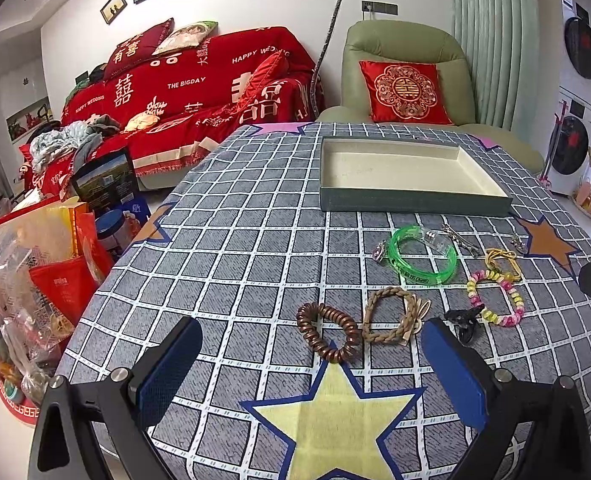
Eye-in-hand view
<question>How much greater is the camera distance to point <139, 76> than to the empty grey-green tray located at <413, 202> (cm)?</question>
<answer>114.8 centimetres</answer>
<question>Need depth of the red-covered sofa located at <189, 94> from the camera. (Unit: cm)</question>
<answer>149.7 centimetres</answer>
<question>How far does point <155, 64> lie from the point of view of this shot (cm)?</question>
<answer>140.9 centimetres</answer>
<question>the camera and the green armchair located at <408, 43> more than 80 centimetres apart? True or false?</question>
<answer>true</answer>
